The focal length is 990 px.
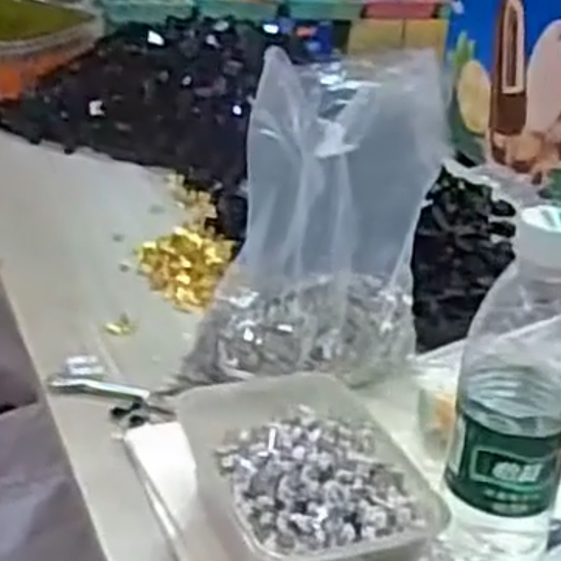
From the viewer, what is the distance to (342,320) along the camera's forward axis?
0.710 m

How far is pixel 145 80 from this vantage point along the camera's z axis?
3.899ft

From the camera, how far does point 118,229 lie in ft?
3.214

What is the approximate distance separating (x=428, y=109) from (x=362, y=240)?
0.101m

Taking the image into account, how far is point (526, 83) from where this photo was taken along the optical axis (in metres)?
2.783

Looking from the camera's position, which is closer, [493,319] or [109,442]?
[493,319]

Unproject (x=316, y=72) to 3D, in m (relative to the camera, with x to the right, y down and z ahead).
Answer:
(0.025, -0.147, 0.699)

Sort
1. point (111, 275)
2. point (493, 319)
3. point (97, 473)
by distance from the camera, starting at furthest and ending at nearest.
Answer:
point (111, 275), point (97, 473), point (493, 319)

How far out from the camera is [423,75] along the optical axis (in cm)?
68.2

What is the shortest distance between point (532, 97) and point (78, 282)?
7.000 ft

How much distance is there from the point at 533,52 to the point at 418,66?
2.189m

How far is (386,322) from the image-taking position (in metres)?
0.732

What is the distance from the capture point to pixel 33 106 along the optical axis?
1.195 m

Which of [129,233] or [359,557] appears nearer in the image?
[359,557]

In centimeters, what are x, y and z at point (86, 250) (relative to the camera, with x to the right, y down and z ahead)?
(-18.4, -2.8, 93.8)

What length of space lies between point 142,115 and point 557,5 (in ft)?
5.842

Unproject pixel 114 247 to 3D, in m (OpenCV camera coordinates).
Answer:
(-0.159, -0.031, 0.946)

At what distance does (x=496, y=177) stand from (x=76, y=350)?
7.542 feet

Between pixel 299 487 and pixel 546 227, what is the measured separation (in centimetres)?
19.7

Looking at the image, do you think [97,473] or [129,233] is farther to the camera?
[129,233]

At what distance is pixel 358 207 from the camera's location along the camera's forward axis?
68.4 cm

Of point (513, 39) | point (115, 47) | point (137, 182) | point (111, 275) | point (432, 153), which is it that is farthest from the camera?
point (513, 39)

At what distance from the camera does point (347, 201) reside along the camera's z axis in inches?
26.69
